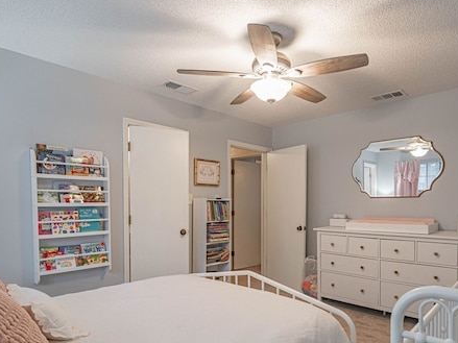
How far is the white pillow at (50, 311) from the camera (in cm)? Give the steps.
Endpoints: (11, 284), (73, 339)
Physical span ≈ 33.8 cm
Span in pixels = √((73 - 11)² + (339 - 284)²) = 83 px
Focal length ≈ 300 px
Depth = focal length × physical span / span in pixels = 300 × 33.8 / 83 = 122.2 cm
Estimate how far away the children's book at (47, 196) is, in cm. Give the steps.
Endpoints: (37, 196), (58, 197)
Physical span ≈ 17.3 cm
Span in pixels = √((58 - 37)² + (197 - 196)²) = 21 px
Depth = focal length × physical span / span in pixels = 300 × 17.3 / 21 = 247.1 cm
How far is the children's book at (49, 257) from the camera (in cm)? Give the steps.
Endpoints: (50, 246), (50, 271)
Physical span ≈ 20.2 cm
Span in pixels = 271 - 246 = 25 px
Depth = focal length × physical span / span in pixels = 300 × 20.2 / 25 = 242.4 cm
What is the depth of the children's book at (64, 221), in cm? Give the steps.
Endpoints: (50, 222), (78, 222)
Physical span ≈ 23.6 cm
Span in pixels = 78 - 50 = 28 px
Depth = focal length × physical span / span in pixels = 300 × 23.6 / 28 = 252.9 cm
